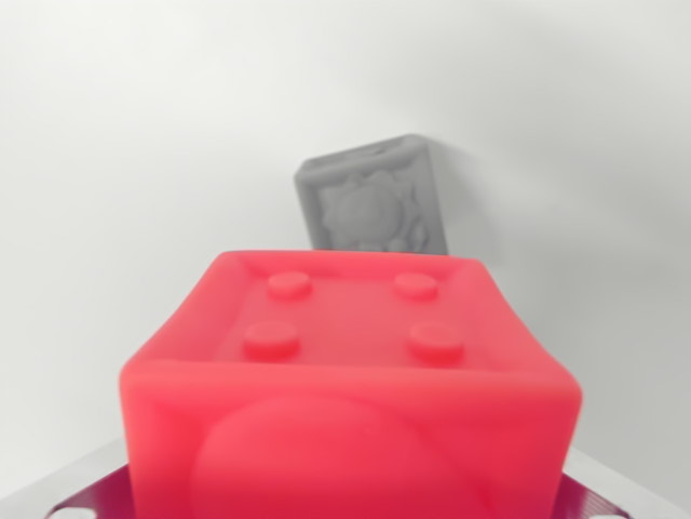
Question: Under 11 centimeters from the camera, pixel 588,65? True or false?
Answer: false

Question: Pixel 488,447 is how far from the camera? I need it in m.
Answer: 0.069 meters

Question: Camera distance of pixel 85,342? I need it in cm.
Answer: 29.6 centimeters

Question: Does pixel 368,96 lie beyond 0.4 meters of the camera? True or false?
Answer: false

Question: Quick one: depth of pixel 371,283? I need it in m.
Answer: 0.096 meters

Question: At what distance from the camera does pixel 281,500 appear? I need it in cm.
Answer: 7.2 centimeters

